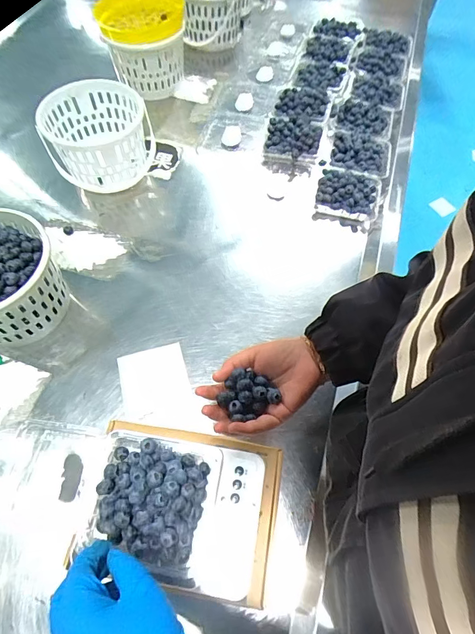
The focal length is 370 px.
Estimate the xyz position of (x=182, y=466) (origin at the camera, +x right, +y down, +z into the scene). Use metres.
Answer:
(-0.055, 0.152, 0.374)

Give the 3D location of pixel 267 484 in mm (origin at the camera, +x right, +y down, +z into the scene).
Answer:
(34, 193, 426)

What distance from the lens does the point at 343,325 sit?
387mm

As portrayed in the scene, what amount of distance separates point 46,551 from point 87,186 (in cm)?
60.4

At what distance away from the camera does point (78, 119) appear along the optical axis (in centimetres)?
76.1

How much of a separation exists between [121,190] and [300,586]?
72.9cm

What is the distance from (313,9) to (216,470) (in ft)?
5.816

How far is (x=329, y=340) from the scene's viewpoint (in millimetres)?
386

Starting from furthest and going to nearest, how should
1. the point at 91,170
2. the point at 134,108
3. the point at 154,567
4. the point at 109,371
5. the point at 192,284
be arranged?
the point at 134,108
the point at 91,170
the point at 192,284
the point at 109,371
the point at 154,567

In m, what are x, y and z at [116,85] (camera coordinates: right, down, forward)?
(-0.240, -0.458, 0.731)

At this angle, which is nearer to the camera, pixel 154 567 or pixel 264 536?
pixel 154 567

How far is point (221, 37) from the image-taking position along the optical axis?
972mm

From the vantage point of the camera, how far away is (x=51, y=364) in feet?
1.803

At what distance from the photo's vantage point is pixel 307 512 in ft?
1.516

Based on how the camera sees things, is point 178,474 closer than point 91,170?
Yes

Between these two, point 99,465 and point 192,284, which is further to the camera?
point 192,284

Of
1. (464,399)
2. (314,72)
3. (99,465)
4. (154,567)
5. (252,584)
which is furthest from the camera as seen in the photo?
(314,72)

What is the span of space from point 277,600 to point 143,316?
414mm

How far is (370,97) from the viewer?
0.818 meters

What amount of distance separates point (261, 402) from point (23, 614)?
14.24 inches

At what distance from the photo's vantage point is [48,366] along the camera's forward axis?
0.549 m

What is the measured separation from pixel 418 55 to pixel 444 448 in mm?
1178

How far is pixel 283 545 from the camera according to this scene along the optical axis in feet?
1.483
